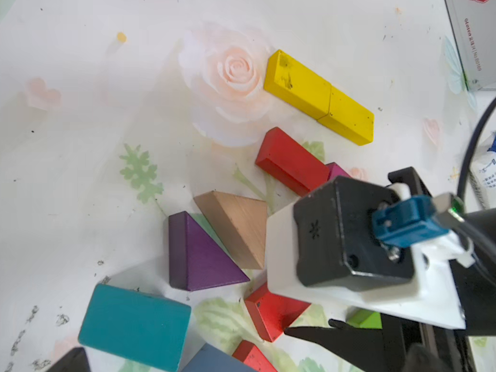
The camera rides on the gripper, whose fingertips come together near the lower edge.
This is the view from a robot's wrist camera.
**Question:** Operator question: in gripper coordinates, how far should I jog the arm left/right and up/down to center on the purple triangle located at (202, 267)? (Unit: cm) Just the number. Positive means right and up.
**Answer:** [-2.8, -3.2]

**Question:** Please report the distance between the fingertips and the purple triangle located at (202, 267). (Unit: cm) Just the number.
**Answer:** 9.0

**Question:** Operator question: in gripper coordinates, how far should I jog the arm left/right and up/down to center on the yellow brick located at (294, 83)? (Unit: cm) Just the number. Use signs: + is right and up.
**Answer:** [3.6, 3.9]

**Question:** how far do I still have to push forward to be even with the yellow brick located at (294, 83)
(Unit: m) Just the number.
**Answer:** 0.209

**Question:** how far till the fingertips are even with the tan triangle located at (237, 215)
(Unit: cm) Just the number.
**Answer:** 10.8

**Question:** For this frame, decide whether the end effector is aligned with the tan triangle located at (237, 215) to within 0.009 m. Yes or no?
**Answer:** No.

